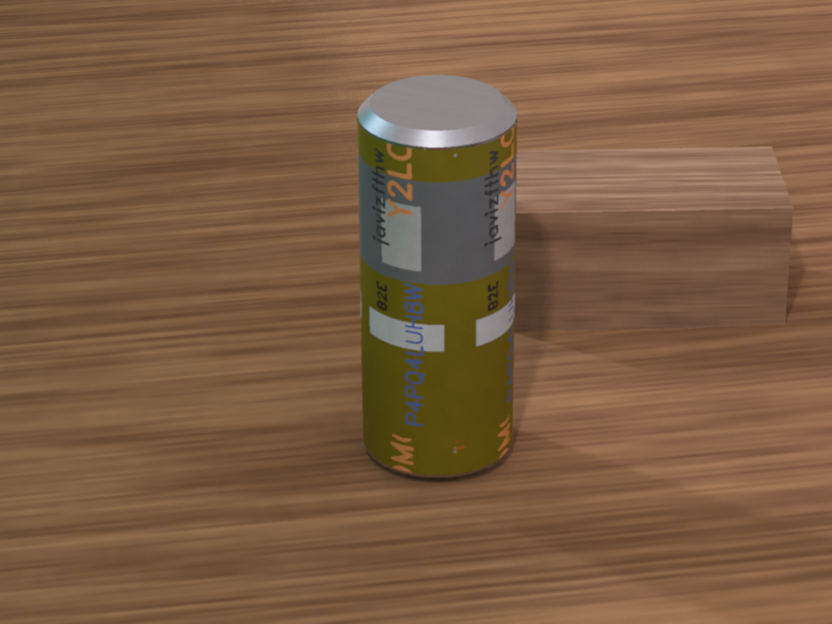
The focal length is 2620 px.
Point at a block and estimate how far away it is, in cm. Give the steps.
Position in the image: (651, 238)
Opposite edges: (651, 148), (654, 327)
Span in pixels = √((654 − 651)² + (327 − 148)²) = 179 px
Actual span ≈ 7.3 cm
Distance from the camera = focal length × actual span / span in pixels = 2620 × 7.3 / 179 = 106.8 cm
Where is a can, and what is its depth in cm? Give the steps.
Position in the image: (437, 275)
Opposite edges: (437, 75), (437, 480)
Span in pixels = 480 − 75 = 405 px
Actual span ≈ 14.0 cm
Distance from the camera = focal length × actual span / span in pixels = 2620 × 14.0 / 405 = 90.6 cm
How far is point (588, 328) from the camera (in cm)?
100.7
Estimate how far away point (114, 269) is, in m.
1.053
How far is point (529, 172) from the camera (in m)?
1.014
